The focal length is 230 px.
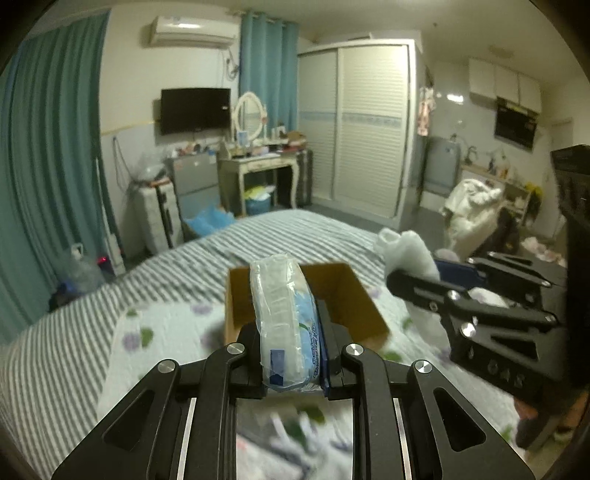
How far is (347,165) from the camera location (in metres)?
2.381

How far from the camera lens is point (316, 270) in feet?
1.340

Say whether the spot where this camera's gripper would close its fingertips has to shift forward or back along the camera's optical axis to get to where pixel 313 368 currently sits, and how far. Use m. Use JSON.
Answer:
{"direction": "back", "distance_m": 0.058}

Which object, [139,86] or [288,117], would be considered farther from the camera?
[288,117]

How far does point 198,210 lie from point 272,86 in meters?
1.664

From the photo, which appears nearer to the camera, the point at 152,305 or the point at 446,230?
the point at 152,305

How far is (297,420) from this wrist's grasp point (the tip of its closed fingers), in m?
0.216

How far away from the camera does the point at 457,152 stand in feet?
7.743

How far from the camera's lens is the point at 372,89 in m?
1.794

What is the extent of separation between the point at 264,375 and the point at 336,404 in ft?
0.959

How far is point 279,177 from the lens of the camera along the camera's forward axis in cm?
255.9

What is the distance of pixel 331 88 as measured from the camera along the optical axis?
6.849 ft

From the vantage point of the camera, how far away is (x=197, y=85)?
1603mm

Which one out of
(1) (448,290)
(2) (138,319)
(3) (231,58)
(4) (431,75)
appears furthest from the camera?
(4) (431,75)

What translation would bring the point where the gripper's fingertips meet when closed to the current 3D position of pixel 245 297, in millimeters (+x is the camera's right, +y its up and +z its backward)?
(-85, -53, -266)

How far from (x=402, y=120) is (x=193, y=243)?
2.145 m

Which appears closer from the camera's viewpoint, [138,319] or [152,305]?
[138,319]

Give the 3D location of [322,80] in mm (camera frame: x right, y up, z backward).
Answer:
(347, 1957, -2115)

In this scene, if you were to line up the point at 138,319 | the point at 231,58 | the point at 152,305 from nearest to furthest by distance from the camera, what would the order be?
the point at 138,319 → the point at 152,305 → the point at 231,58

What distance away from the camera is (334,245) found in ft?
2.044

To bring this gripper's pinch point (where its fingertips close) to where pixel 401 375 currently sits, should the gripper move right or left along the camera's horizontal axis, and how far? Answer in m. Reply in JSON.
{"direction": "right", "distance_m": 0.040}

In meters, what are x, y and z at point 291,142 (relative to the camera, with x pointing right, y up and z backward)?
(-0.005, 1.130, -2.260)

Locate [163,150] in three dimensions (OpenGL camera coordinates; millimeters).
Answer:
(-1114, 851, -1617)

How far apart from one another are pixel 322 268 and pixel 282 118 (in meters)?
2.563

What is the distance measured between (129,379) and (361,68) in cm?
273.7

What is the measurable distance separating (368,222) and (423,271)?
237.6 cm

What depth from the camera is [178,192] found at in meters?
1.567
